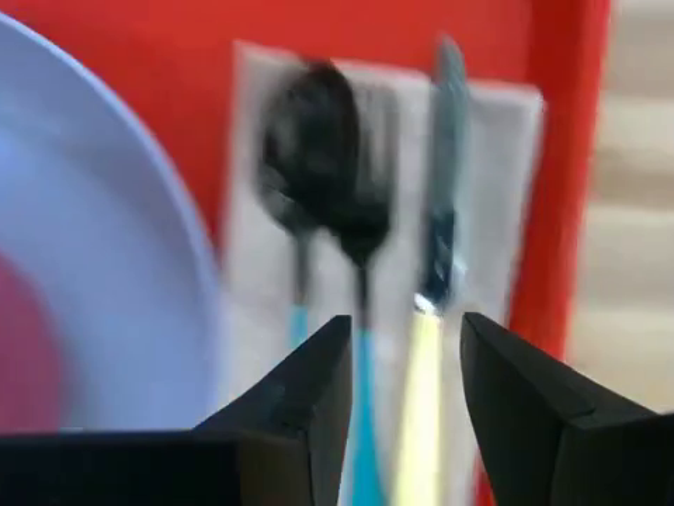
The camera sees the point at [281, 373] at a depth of 2.9 in.
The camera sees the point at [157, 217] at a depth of 7.4 in.
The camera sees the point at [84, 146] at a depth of 7.5 in.
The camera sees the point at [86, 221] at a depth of 7.8 in.
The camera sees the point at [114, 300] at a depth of 8.0 in.
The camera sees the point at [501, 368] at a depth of 3.0 in.
